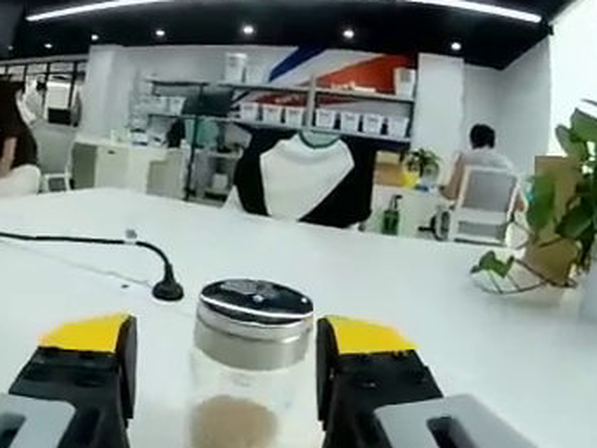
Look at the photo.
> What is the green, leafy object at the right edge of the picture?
It is a plant with trailing leaves.
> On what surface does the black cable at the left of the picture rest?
The black cable rests on the white table.
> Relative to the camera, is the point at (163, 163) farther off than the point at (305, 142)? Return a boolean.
True
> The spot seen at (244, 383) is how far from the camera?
Looks like 5.8 inches.
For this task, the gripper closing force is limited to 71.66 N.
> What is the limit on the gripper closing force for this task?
71.66 N
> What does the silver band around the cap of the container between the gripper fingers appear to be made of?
Shiny metal
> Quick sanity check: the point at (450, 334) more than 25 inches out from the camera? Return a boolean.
False
